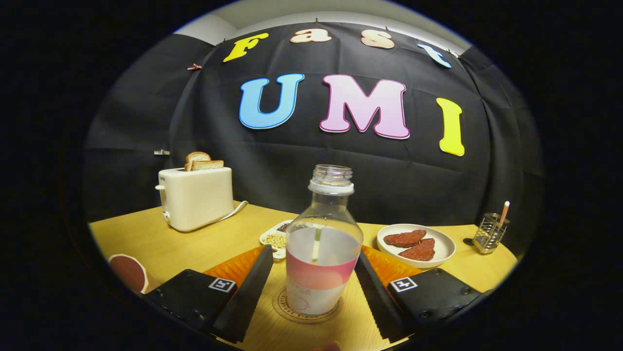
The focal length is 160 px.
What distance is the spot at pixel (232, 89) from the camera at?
61 cm or so.
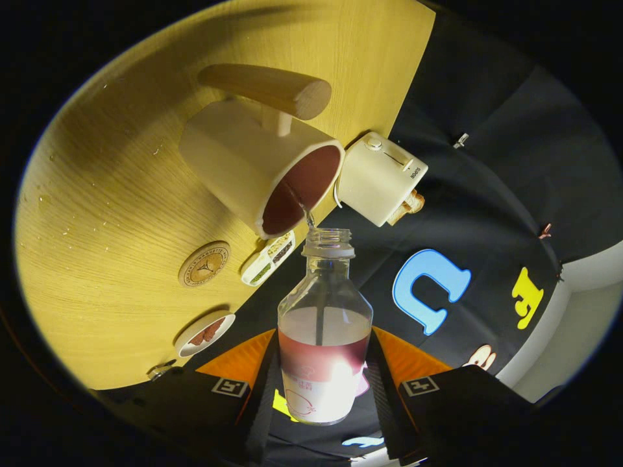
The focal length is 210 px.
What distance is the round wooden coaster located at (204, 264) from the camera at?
24 cm or so.
